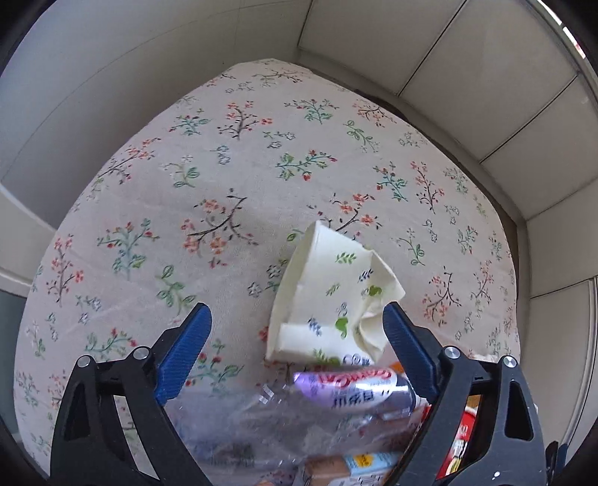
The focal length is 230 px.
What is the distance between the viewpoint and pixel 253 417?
0.404 ft

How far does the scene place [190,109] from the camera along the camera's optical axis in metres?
0.190

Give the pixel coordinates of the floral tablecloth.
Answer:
(224, 168)

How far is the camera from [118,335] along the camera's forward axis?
11.7 centimetres

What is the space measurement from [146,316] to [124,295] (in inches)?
0.94

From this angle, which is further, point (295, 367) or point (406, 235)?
point (406, 235)

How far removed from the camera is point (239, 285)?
0.492 feet

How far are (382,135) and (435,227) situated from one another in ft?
0.367

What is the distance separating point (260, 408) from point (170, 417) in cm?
6.7

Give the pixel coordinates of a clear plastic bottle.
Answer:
(299, 407)

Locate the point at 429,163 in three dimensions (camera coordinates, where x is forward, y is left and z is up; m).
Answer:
(0.226, -0.153, 0.095)

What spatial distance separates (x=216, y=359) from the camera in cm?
13.2

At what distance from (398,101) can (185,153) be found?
0.785 metres

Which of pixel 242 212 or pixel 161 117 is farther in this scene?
pixel 161 117

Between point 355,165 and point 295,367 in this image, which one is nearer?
point 295,367

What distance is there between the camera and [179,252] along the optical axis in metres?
0.146

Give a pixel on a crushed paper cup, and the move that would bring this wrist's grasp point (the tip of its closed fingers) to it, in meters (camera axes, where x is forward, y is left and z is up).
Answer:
(329, 299), offset (-0.003, -0.017, 0.004)

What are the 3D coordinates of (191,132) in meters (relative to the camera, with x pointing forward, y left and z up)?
(0.178, 0.099, 0.104)

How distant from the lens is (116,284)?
12.7 cm

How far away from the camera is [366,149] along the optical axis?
0.671 ft
